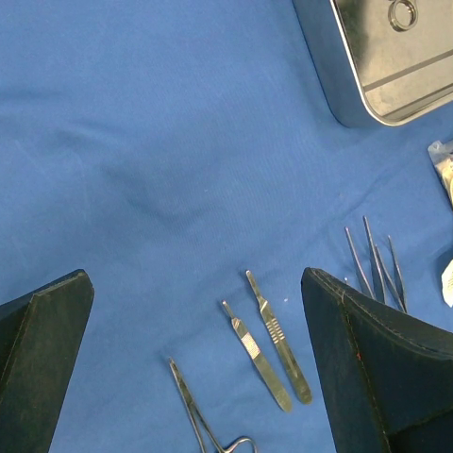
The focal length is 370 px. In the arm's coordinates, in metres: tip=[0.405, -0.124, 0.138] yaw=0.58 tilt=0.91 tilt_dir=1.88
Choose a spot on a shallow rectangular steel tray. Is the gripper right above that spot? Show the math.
Shallow rectangular steel tray: pixel (394, 60)
Going straight down, the gripper lands at: (149, 257)
Offset right in the picture ≈ 0.209 m
Offset up in the picture ≈ 0.164 m
Picture right, in the arm's axes = (cos(yaw), sin(yaw)) = (cos(0.58), sin(0.58)) = (0.836, 0.548)
Picture up, in the arm's axes = (-sin(yaw), cos(yaw)) = (-0.548, 0.836)
Move = offset right × picture right + offset up × picture up = 0.209 × (0.836, 0.548) + 0.164 × (-0.548, 0.836) = (0.085, 0.252) m
New position = tip + move = (0.405, -0.124) + (0.085, 0.252) = (0.490, 0.128) m
Distance to move = √(0.085² + 0.252²) = 0.266 m
Lined up (within 0.02 m)? 0.266 ≥ 0.02, so no
